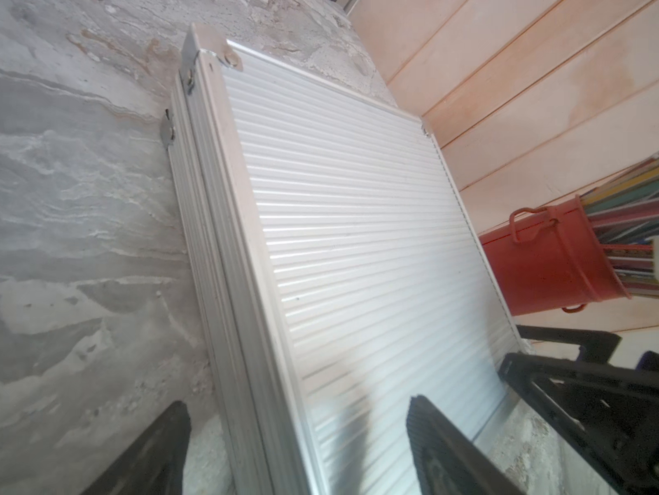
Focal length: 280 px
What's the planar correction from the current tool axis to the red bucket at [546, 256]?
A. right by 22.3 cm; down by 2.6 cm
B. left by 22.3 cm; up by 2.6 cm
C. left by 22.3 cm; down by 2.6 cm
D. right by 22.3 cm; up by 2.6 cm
A
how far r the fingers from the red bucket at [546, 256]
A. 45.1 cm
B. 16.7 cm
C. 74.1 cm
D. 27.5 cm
D
